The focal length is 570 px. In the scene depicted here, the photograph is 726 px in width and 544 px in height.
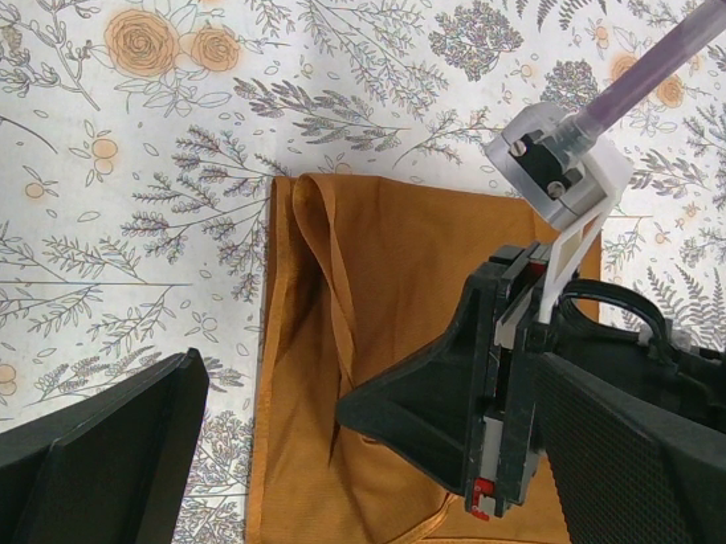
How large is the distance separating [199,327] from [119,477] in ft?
0.768

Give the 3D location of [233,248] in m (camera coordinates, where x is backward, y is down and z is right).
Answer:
(-0.338, -0.014, -0.076)

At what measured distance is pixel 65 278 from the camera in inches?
12.12

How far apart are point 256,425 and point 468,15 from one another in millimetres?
312

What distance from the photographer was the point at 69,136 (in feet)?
1.029

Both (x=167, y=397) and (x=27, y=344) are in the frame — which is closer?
(x=167, y=397)

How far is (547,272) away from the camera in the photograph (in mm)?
200

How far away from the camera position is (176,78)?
1.097 feet

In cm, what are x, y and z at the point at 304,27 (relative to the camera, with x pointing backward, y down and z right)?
(-36.2, -15.4, -3.7)

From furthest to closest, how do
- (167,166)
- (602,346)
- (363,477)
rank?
(363,477) → (167,166) → (602,346)

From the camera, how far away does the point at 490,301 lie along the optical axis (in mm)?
208

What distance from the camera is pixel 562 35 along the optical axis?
1.410 feet

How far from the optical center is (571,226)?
0.638 ft

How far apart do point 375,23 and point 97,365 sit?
273 mm

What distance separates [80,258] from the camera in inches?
12.25

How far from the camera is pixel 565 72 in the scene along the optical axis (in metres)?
0.428

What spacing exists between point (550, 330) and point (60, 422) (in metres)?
0.152

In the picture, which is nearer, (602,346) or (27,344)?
(602,346)

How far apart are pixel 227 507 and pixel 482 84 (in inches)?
12.75

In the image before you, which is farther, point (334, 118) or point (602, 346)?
point (334, 118)

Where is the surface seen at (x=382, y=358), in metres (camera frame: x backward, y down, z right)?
(-0.362, 0.055, 0.012)

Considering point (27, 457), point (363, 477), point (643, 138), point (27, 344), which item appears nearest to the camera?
point (27, 457)

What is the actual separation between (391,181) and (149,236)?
152 mm
